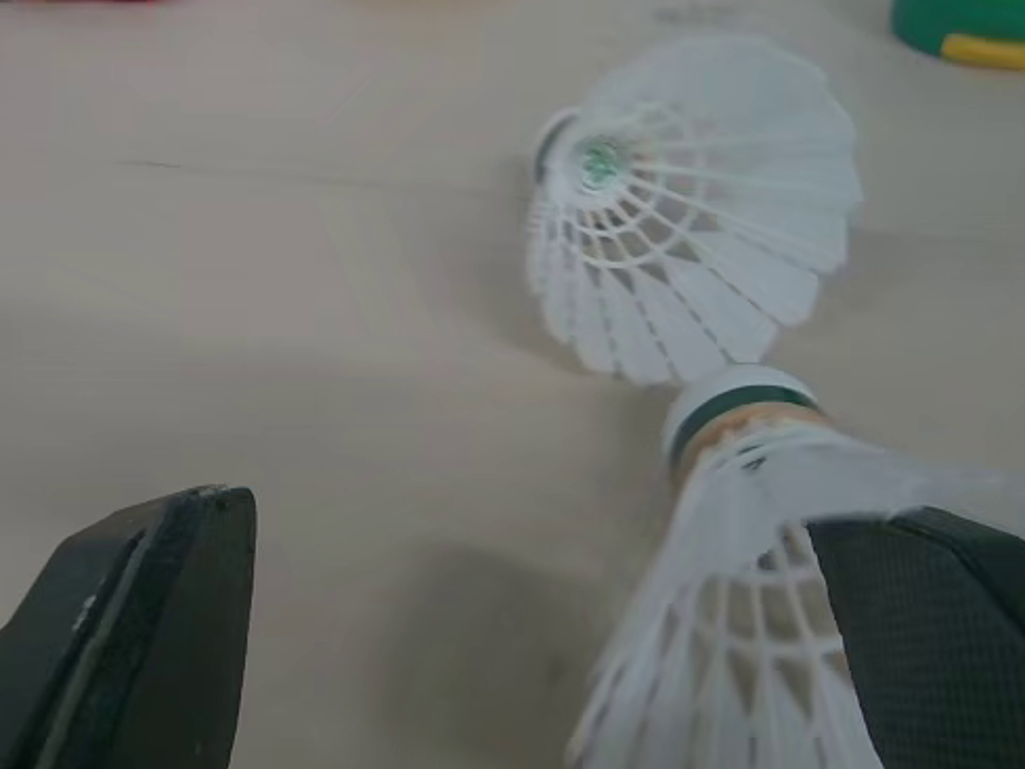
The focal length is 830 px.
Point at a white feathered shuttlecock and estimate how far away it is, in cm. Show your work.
Position in the image: (696, 195)
Opposite edges: (531, 209), (849, 209)
Size in pixels = 849 - 531 = 318 px
Physical size ~ 6.9 cm
Distance from the camera = focal length * physical size / size in pixels = 830 * 6.9 / 318 = 18.0 cm
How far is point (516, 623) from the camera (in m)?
0.125
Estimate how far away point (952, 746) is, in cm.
7.2
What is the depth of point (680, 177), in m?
0.186
